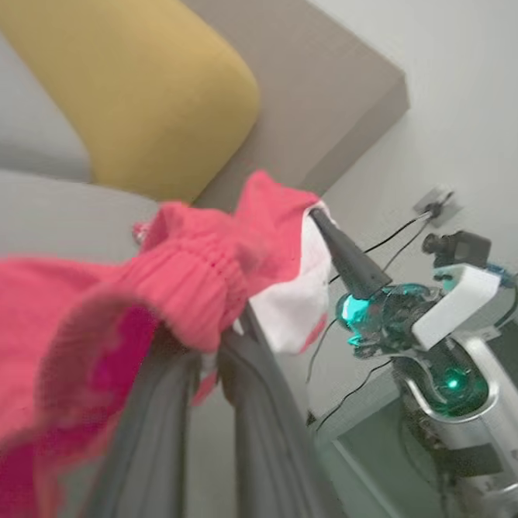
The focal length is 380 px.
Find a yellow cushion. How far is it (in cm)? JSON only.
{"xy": [149, 84], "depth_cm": 74.4}
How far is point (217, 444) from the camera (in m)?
0.412
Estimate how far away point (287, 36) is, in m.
0.900
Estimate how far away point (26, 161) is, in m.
0.698
